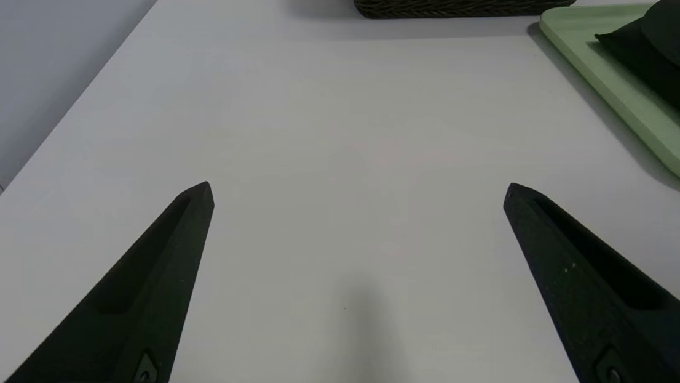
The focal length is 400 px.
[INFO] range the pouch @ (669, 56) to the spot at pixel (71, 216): 17.2 in
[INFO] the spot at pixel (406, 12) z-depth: 17.1 in
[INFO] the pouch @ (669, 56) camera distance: 12.0 in
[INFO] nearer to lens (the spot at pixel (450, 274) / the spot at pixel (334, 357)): The spot at pixel (334, 357)
